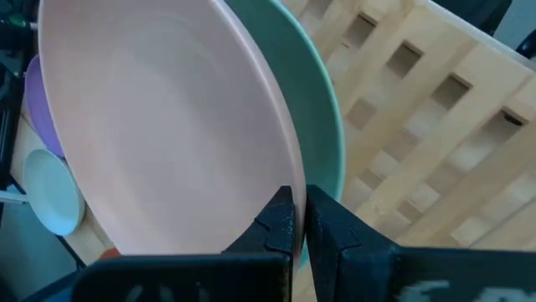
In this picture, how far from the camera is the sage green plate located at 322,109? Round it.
12 cm
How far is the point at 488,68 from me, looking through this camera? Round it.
12 cm
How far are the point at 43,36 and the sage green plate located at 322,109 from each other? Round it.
16 cm
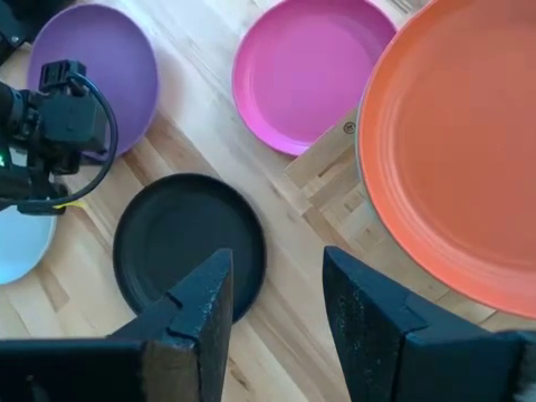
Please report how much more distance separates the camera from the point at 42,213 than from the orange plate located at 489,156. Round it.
15 cm
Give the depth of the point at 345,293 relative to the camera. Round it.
9 cm
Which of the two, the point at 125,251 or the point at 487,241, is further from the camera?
the point at 125,251
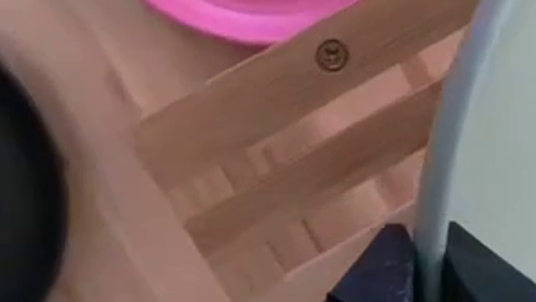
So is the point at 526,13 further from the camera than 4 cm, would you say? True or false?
true
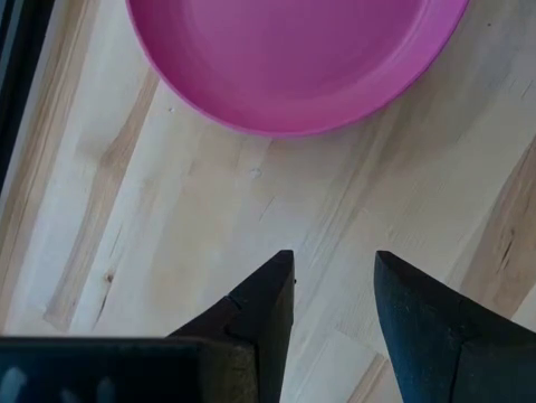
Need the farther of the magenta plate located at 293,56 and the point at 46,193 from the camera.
the point at 46,193
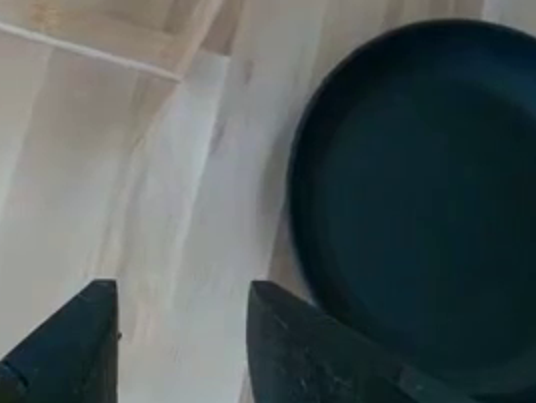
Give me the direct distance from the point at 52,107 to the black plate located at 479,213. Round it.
23 cm
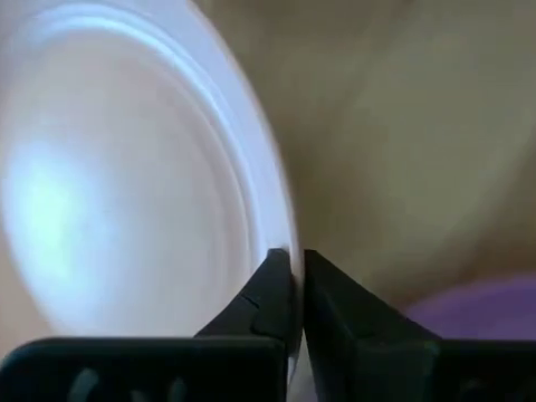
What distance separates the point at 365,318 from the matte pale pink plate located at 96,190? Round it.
13 cm
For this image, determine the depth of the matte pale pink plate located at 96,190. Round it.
15 cm
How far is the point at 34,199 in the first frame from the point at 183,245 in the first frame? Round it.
69 cm
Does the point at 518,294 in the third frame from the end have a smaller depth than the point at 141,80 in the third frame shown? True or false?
true
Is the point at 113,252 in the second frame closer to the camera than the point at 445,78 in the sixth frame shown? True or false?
false
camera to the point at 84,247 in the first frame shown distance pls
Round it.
61 cm
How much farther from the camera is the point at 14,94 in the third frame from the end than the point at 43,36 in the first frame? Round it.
13 cm
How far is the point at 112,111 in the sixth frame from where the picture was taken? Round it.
14 cm
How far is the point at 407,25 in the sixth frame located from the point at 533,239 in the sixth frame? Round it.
10 cm
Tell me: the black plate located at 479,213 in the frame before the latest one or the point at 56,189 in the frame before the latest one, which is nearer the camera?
the point at 56,189 in the frame before the latest one
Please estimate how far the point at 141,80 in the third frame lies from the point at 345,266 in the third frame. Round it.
19 cm
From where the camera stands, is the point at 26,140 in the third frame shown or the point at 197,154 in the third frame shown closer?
the point at 197,154 in the third frame shown
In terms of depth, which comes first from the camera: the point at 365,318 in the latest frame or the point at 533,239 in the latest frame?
the point at 365,318 in the latest frame
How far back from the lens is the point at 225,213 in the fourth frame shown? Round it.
25 cm
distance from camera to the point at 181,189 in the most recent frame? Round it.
14 cm
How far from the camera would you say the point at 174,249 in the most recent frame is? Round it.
14 cm
